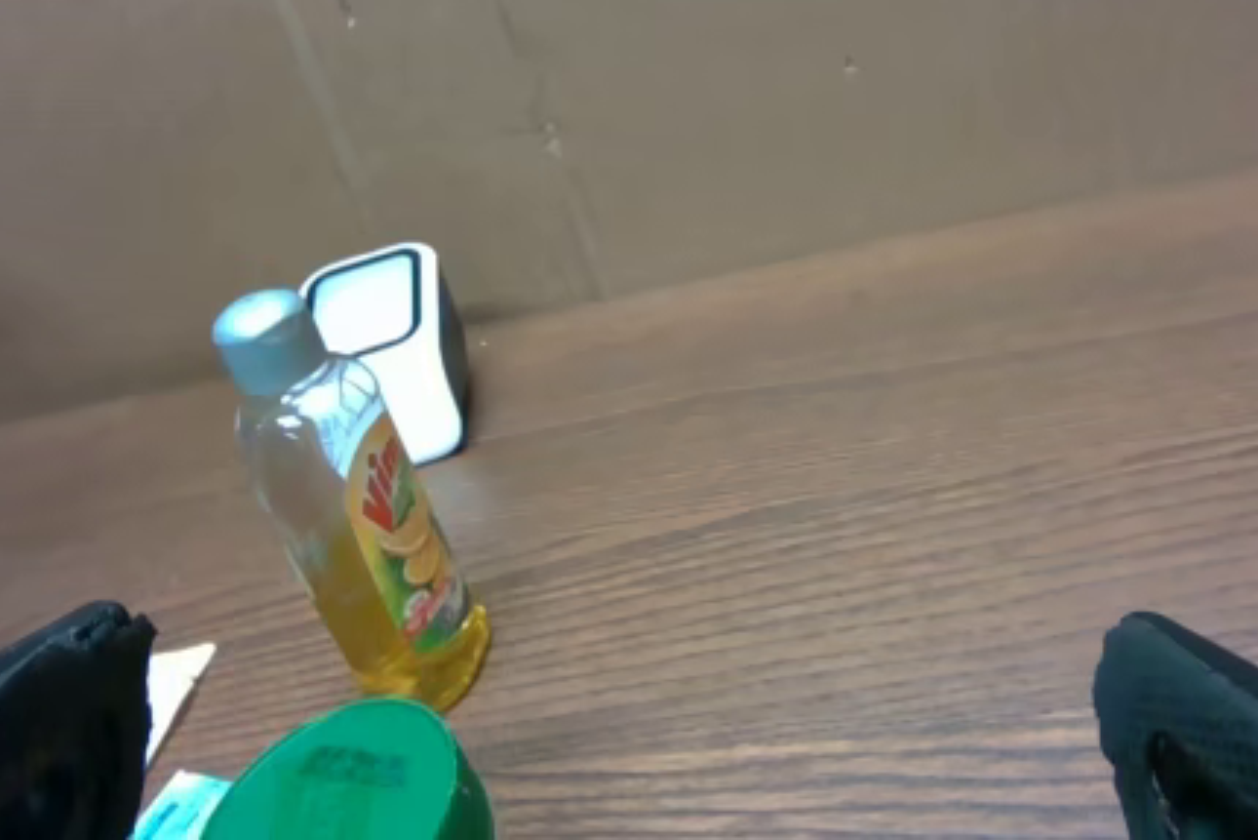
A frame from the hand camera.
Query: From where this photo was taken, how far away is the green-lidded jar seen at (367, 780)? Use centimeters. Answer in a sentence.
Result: Seen from the camera, the green-lidded jar seen at (367, 780) lies at a depth of 22.7 cm.
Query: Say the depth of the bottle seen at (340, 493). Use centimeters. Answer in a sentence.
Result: The estimated depth of the bottle seen at (340, 493) from the camera is 31.6 cm.
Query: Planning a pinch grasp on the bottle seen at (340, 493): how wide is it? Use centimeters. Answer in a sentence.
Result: Side to side, the width of the bottle seen at (340, 493) is about 4.9 cm.
